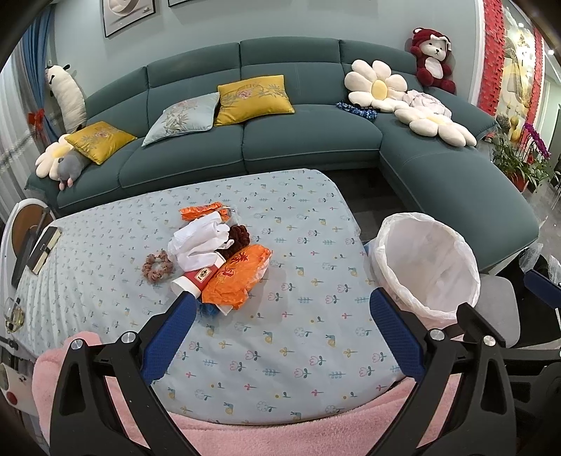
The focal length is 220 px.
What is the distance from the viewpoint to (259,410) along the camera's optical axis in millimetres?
223

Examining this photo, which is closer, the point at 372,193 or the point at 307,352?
the point at 307,352

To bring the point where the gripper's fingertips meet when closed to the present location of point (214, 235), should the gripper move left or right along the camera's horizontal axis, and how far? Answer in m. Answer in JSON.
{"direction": "left", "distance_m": 0.106}

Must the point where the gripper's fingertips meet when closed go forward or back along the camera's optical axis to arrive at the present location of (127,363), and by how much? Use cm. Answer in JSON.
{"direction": "back", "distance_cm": 8.0}

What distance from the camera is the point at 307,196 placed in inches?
20.68

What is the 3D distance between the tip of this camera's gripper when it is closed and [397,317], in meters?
0.072

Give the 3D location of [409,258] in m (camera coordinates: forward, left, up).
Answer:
(0.495, -0.339, -0.080)

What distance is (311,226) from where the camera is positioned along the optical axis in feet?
1.498

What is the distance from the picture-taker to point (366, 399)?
0.724 feet

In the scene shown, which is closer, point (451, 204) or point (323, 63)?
point (451, 204)

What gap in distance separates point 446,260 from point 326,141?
2.395ft

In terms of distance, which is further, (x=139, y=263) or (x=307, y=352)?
(x=139, y=263)

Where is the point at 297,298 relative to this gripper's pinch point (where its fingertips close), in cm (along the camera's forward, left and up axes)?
(21.8, -2.7, -8.3)

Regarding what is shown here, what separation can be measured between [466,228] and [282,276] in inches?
23.63

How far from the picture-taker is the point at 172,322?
0.084 m

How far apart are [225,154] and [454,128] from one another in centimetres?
115.4

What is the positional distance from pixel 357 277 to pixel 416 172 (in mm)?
610

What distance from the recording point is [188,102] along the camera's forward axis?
39.98 inches

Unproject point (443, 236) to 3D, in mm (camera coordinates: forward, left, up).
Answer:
(407, -384, -21)

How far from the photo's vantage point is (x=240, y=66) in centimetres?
115.6

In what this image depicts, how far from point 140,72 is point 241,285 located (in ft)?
5.691

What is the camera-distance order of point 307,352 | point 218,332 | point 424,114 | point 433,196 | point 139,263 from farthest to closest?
point 424,114 → point 433,196 → point 139,263 → point 218,332 → point 307,352

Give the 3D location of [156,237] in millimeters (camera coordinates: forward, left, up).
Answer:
(463, 302, -24)

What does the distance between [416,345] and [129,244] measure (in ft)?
1.928

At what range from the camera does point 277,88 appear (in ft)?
3.480

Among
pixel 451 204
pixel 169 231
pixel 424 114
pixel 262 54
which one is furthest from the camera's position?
pixel 262 54

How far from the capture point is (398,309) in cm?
8.6
